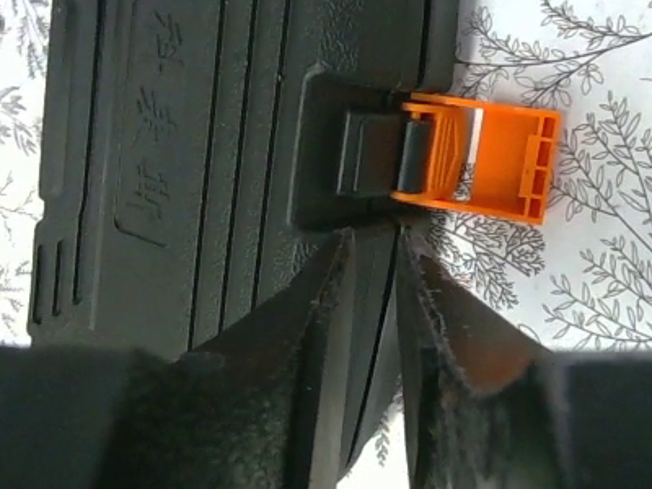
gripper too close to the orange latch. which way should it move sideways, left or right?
Left

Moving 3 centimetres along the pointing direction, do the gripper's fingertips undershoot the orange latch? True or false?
True

